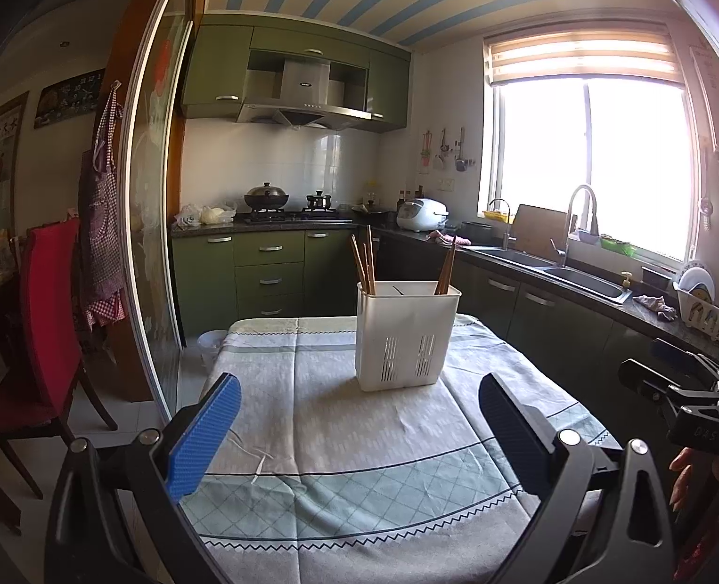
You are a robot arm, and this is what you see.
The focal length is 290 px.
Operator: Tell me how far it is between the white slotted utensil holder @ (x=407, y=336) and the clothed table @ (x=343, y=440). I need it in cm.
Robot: 16.7 cm
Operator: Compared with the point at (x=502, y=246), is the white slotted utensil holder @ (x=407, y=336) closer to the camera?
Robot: Yes
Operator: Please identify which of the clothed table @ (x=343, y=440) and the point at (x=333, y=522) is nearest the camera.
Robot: The point at (x=333, y=522)
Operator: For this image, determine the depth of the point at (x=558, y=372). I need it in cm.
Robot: 84.4 cm
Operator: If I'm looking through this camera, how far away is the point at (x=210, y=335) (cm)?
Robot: 156.6 cm
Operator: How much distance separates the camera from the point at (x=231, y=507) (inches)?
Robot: 8.3 in
